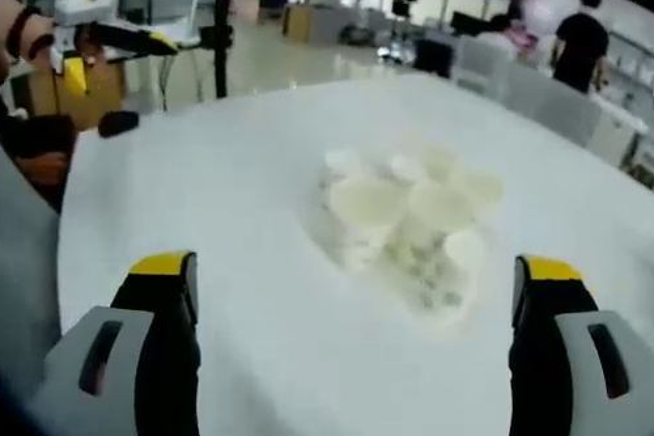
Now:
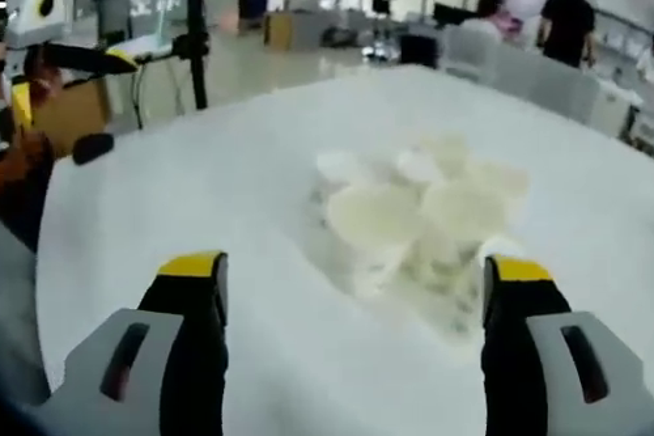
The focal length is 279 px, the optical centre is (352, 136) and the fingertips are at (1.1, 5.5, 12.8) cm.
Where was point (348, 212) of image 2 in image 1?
[347, 200]
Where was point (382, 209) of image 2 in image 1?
[374, 199]
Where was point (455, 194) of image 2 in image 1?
[437, 193]
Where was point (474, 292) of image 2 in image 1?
[439, 272]
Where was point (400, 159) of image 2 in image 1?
[394, 159]
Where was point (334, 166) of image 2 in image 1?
[340, 162]
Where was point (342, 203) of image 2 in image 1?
[341, 192]
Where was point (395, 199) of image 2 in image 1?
[386, 192]
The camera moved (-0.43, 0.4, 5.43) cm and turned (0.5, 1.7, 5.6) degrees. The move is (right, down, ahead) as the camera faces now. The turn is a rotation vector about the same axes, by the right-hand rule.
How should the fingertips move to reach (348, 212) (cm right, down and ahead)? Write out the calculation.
Same point in image 1: (347, 200)
Lens distortion: small
With the camera's turn undone = (347, 200) rotated by (-0.5, -1.7, -5.6) degrees = (345, 203)
Parallax in y = 203 - 212 = -9 px, too small to triangulate
Depth ≈ 21.1 cm
Right of the camera ≈ -0.3 cm
Down from the camera ≈ 6.0 cm
From the fingertips = (right, down, depth) - fingertips = (-0.3, 6.0, 21.1) - (1.1, 5.5, 12.8) = (-1.4, 0.5, 8.3) cm
Would the fingertips close on that exact spot? no
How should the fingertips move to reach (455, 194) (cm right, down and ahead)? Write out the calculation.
Same point in image 1: (437, 193)
Lens distortion: too large to triangulate
Depth ≈ 23.1 cm
Right of the camera ≈ 9.1 cm
Down from the camera ≈ 5.2 cm
From the fingertips = (right, down, depth) - fingertips = (9.1, 5.2, 23.1) - (1.1, 5.5, 12.8) = (8.0, -0.3, 10.3) cm
Would the fingertips close on that exact spot? no
